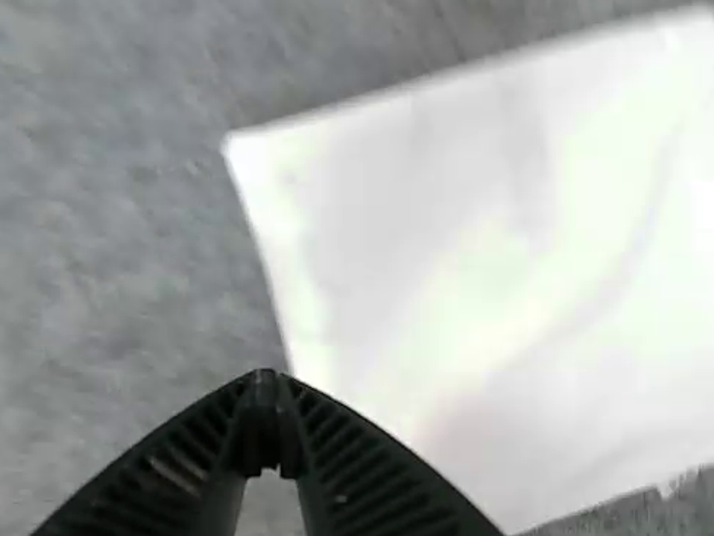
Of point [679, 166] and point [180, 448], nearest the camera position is point [180, 448].
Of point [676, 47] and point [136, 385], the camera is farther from point [676, 47].
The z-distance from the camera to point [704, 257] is 24 centimetres.
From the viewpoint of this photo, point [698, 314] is 24 centimetres away.
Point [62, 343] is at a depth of 20 centimetres.
